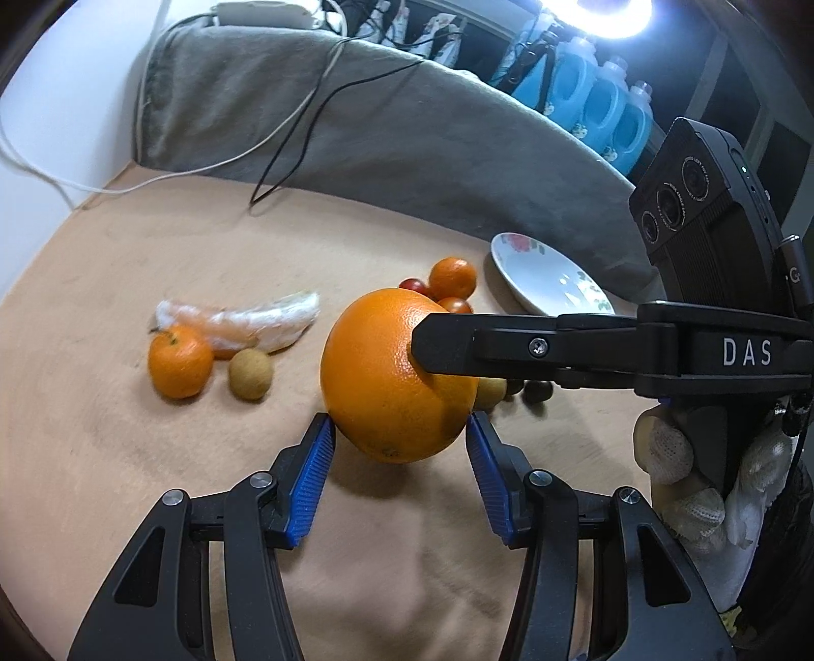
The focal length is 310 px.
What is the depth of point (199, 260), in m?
0.197
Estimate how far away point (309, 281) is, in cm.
22.5
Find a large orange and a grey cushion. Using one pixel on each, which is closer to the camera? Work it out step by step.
Large orange: at (397, 412), depth ≈ 10.0 cm
Grey cushion: at (428, 143), depth ≈ 29.8 cm
Depths: 10.0 < 29.8
Closer: large orange
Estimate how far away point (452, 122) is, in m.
0.279
